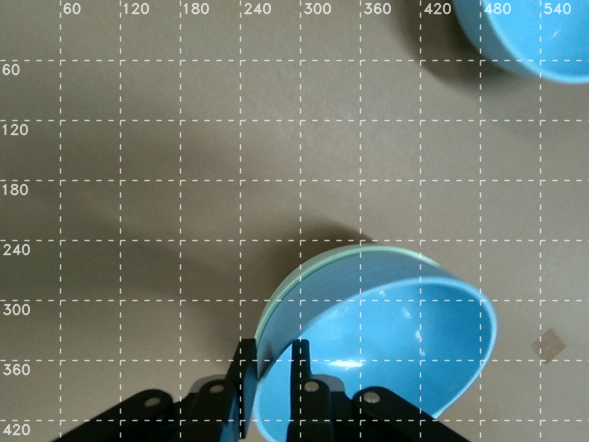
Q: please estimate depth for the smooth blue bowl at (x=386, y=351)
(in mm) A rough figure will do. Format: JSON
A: {"estimate_mm": 242}
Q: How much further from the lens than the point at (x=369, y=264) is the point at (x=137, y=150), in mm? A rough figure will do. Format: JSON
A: {"estimate_mm": 27}
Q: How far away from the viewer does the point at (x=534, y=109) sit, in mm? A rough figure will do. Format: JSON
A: {"estimate_mm": 240}
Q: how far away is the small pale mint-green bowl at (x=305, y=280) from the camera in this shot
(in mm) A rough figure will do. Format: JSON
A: {"estimate_mm": 185}
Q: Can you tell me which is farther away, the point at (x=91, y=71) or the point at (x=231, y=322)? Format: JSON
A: {"estimate": "point at (x=231, y=322)"}
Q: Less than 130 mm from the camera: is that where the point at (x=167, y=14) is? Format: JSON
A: {"estimate": false}
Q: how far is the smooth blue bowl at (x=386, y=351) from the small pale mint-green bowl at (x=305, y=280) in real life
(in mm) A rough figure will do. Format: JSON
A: {"estimate_mm": 98}
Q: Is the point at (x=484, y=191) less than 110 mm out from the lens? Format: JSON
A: {"estimate": false}
